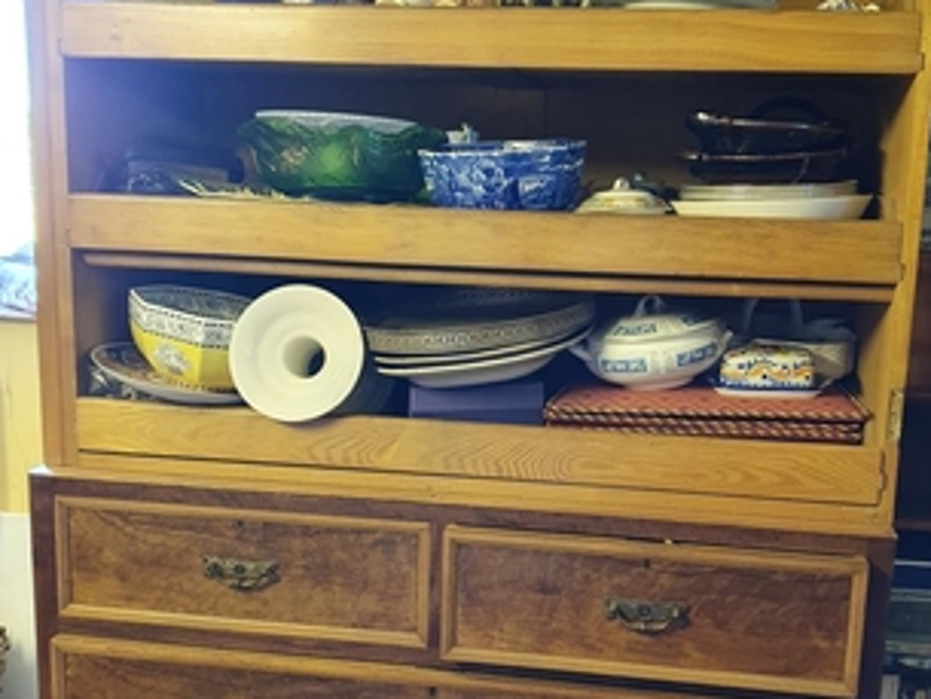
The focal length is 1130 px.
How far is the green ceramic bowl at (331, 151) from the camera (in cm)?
133.8
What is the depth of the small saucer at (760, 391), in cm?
129.4
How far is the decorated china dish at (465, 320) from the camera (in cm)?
133.9
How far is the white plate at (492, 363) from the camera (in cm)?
133.8
